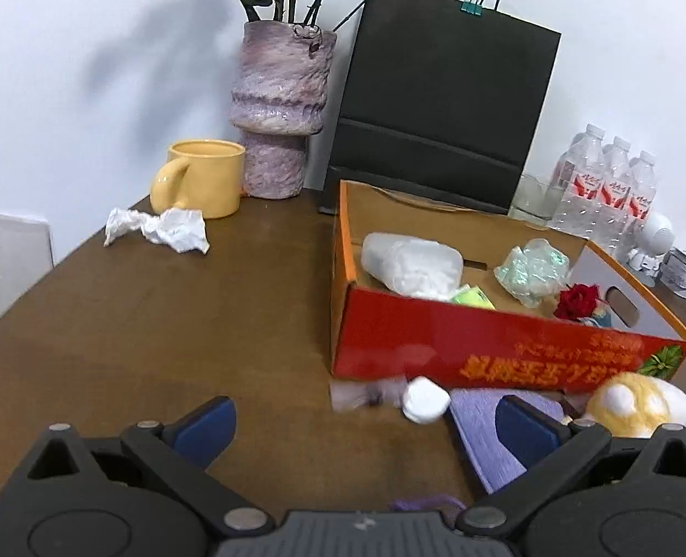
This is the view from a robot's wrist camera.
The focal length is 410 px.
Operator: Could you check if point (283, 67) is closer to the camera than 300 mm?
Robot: no
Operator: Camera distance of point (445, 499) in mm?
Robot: It's roughly 192 mm from the lens.
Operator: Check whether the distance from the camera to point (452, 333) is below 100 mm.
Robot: no
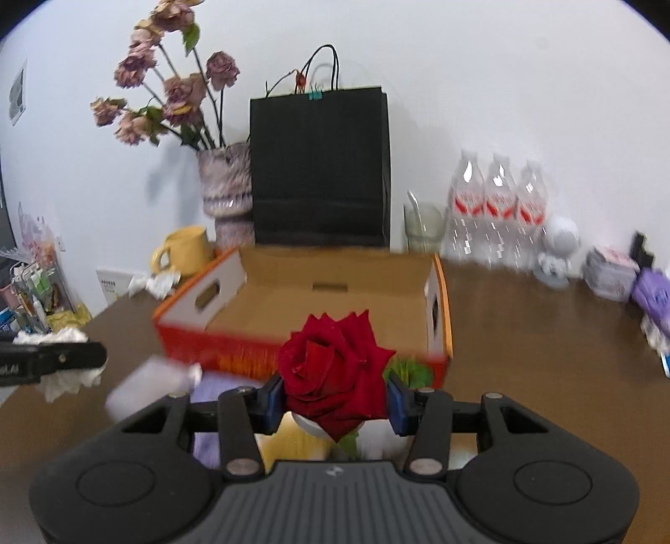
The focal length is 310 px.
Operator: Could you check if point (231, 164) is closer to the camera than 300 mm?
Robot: no
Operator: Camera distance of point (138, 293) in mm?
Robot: It's roughly 530 mm from the lens.
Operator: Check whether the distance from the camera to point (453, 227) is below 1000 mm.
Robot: yes
